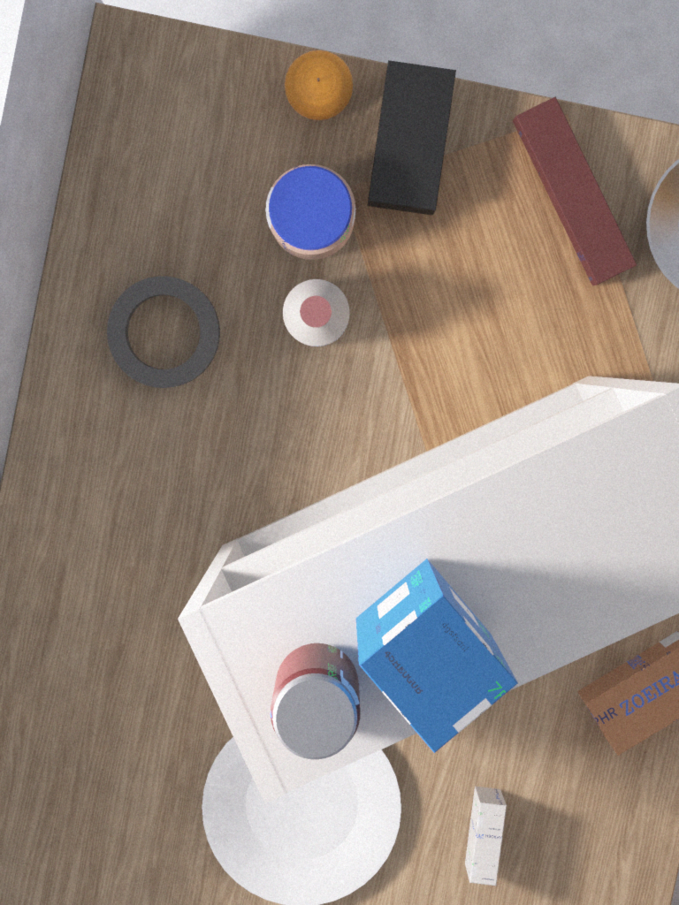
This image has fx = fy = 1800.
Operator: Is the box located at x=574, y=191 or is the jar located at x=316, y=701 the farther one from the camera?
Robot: box
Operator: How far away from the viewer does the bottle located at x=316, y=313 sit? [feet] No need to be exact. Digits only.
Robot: 6
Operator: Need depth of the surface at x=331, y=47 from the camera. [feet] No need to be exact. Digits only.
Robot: 8
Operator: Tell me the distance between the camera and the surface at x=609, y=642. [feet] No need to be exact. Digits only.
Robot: 4
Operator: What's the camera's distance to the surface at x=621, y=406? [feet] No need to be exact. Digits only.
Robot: 5
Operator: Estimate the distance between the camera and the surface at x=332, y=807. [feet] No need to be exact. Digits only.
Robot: 6
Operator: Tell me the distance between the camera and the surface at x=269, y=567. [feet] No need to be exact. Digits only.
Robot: 5
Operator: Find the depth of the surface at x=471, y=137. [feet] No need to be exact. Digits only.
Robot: 6
